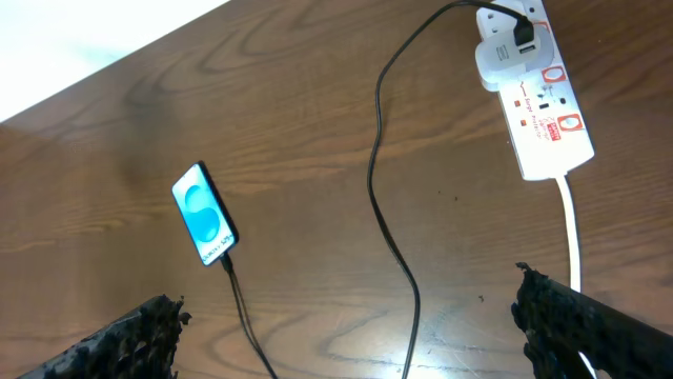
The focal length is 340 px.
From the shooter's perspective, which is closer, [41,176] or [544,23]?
[544,23]

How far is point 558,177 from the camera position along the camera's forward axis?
352 millimetres

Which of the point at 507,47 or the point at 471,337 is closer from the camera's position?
the point at 507,47

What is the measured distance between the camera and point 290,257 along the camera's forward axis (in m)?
0.48

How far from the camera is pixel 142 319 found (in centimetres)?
7.9

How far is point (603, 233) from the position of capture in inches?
13.21

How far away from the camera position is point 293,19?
53.3 centimetres

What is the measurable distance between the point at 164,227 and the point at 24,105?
1.951ft

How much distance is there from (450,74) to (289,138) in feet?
0.77

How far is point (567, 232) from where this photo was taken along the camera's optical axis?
13.64 inches

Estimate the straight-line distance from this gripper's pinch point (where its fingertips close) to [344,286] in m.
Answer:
0.36

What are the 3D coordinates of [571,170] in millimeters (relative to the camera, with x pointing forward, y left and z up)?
(354, -249, 19)

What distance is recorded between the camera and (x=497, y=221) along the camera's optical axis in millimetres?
376

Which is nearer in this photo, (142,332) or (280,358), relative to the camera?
(142,332)

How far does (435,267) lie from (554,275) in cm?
11.9

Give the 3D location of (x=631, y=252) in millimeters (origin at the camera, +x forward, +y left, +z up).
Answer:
(325, -286, -62)

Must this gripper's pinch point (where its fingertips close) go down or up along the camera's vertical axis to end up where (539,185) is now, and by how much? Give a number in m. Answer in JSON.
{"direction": "up", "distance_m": 0.037}

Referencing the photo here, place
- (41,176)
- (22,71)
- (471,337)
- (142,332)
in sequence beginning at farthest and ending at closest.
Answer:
(41,176) > (22,71) > (471,337) > (142,332)

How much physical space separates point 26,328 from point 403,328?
2.648ft

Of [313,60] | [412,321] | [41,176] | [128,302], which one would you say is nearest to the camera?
[412,321]

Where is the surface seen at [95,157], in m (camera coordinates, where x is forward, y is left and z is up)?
(0.698, 0.491, 0.063)

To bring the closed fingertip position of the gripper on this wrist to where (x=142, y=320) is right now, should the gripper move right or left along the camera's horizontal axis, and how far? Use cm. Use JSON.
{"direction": "left", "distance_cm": 4.4}

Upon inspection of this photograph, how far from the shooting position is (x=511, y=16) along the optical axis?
36.8 cm

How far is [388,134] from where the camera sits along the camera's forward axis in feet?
1.45

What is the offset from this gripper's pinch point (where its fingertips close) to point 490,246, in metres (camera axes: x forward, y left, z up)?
(0.281, -0.174, -0.030)

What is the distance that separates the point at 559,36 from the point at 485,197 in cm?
19.7

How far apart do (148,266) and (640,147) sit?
2.293 feet
